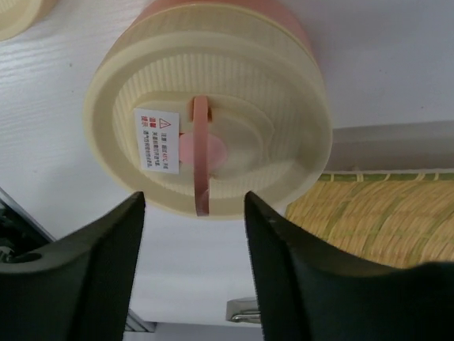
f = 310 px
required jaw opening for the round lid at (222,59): 0.108 m
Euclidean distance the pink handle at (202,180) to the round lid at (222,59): 0.049 m
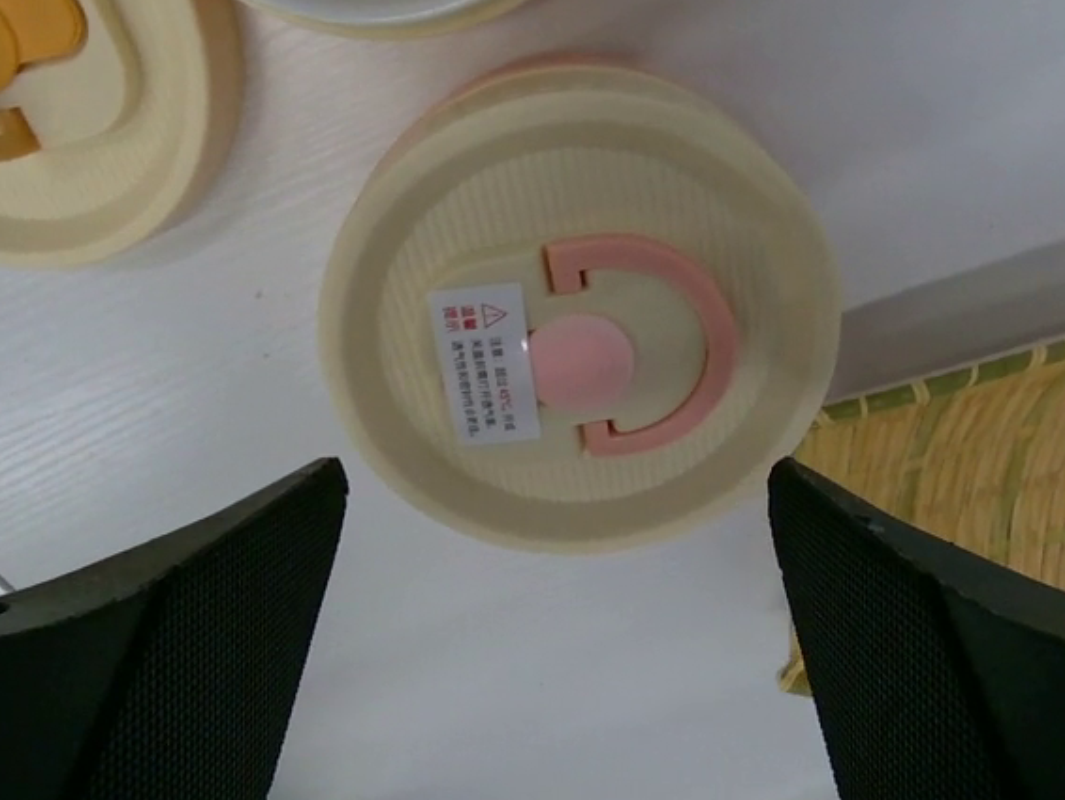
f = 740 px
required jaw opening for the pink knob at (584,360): 0.022 m
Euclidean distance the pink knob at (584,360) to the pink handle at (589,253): 0.024 m
